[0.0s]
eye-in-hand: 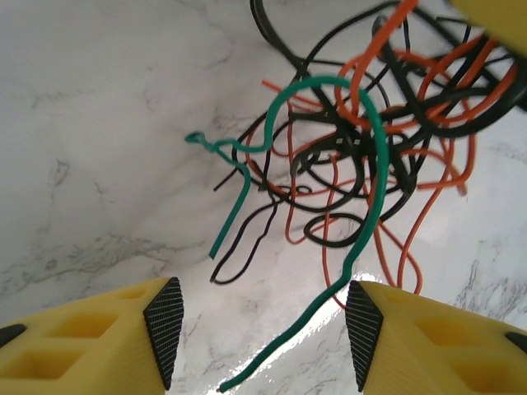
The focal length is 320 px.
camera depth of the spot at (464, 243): 22.4 centimeters
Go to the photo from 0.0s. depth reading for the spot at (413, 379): 5.6 centimeters
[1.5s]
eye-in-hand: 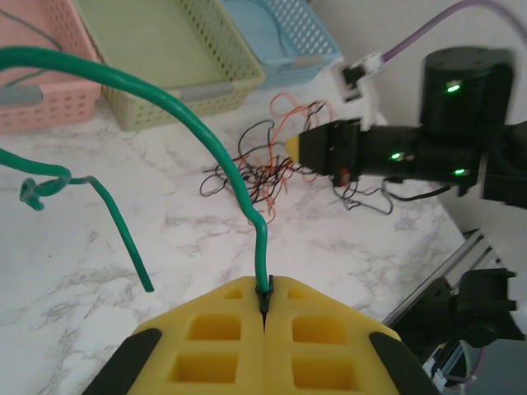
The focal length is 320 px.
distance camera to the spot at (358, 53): 80.5 centimeters
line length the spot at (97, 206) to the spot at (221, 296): 34.1 centimeters
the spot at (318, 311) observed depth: 7.2 centimeters
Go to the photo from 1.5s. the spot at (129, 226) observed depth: 37.4 centimeters
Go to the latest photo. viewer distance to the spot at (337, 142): 35.6 centimeters
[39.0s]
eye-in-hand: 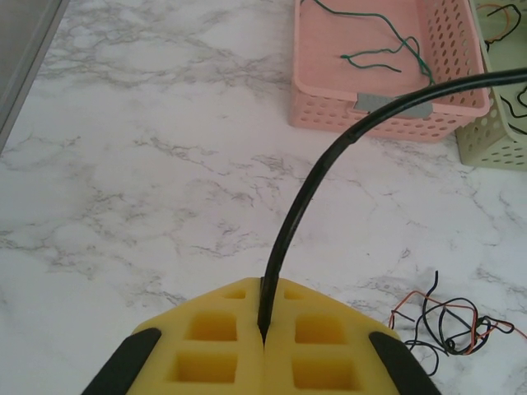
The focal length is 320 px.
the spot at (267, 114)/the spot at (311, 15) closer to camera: The spot at (267, 114)
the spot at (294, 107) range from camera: 36.0 centimeters
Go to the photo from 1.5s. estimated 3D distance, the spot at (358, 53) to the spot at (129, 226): 70.9 centimeters
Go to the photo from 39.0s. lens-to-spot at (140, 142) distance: 37.7 centimeters
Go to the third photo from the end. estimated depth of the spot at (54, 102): 16.0 centimeters
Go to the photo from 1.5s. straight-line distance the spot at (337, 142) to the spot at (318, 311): 30.5 centimeters
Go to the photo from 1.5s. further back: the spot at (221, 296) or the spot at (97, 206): The spot at (97, 206)
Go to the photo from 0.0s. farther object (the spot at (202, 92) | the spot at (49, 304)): The spot at (202, 92)
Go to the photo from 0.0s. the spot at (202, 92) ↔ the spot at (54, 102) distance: 7.5 centimeters
